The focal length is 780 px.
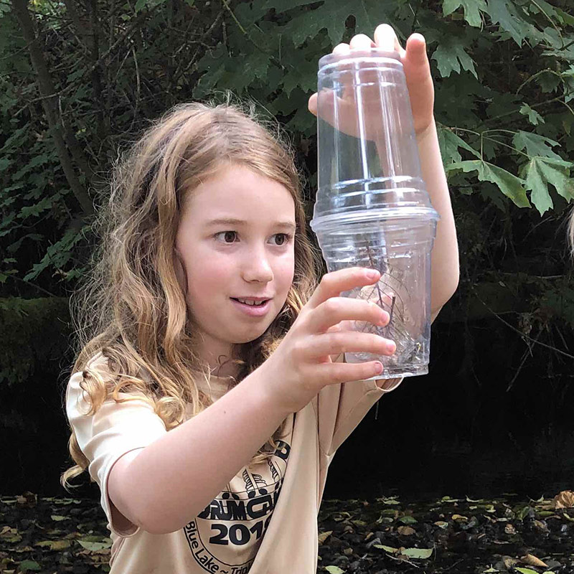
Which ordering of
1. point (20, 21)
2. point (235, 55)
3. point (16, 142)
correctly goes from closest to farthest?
point (235, 55) → point (20, 21) → point (16, 142)

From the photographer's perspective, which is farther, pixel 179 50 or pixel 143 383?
pixel 179 50

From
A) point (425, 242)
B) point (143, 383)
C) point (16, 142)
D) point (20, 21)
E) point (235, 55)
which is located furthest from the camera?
point (16, 142)

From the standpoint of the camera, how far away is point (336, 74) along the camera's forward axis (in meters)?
1.33

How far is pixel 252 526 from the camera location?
1677 mm

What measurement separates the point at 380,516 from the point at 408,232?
368 centimetres

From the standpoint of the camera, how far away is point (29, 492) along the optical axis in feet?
17.1

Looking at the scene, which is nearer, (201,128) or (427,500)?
(201,128)

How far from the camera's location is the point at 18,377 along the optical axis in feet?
24.7

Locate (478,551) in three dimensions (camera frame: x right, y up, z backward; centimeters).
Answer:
(99, -136, -400)

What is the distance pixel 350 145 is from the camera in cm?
135

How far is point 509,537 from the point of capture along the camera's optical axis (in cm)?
412

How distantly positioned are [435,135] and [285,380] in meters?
0.69

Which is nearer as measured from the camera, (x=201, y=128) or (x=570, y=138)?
(x=201, y=128)

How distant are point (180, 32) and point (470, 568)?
10.6 feet

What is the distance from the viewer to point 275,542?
5.51 feet

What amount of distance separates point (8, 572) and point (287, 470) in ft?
9.27

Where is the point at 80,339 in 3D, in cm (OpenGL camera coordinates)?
(-67, -17, -253)

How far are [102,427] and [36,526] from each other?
3592mm

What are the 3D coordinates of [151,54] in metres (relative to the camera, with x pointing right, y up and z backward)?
(-0.82, 1.42, -4.74)

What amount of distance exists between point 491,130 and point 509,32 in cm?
43

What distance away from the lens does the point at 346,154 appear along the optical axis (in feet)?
4.37

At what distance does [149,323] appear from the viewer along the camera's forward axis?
5.74 ft
